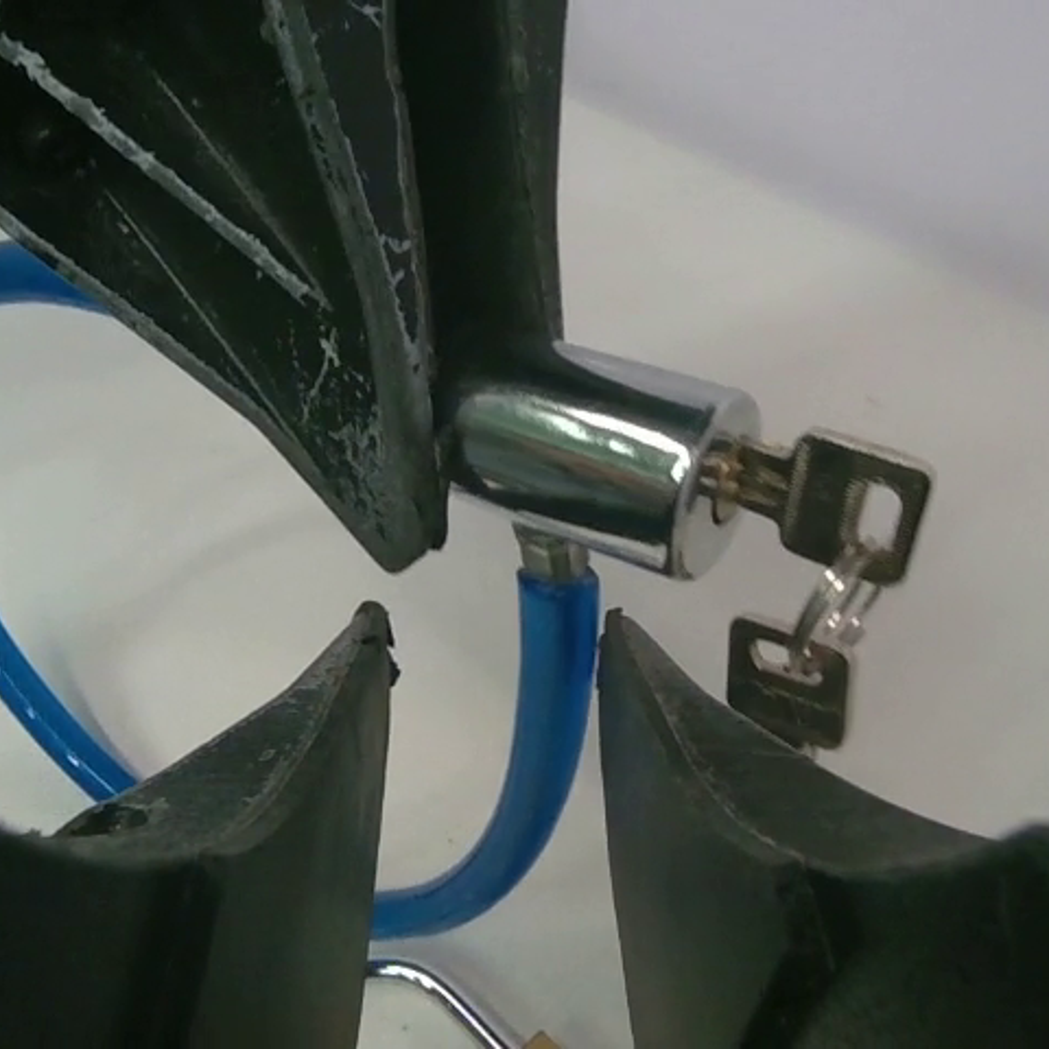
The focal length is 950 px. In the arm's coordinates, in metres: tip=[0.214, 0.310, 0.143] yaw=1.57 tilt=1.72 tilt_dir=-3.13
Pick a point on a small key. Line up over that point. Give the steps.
Small key: pixel (798, 486)
Spot straight below the gripper: (498, 631)
Offset right in the image ≈ 0.031 m
Offset up in the image ≈ -0.015 m, ignoring height (the point only appears above the landing spot because of the viewpoint)
Image right, in the arm's axes = (cos(yaw), sin(yaw)) = (cos(1.57), sin(1.57)) = (0.001, 1.000)
Image up, in the arm's axes = (-sin(yaw), cos(yaw)) = (-1.000, 0.001)
Move = offset right × image right + offset up × image up = 0.031 × (0.001, 1.000) + (-0.015) × (-1.000, 0.001) = (0.015, 0.031) m
New position = tip + move = (0.214, 0.310) + (0.015, 0.031) = (0.229, 0.341) m
Length of the move = √(0.015² + 0.031²) = 0.034 m
Lined up to begin with (within 0.02 m)? 0.034 ≥ 0.02, so no
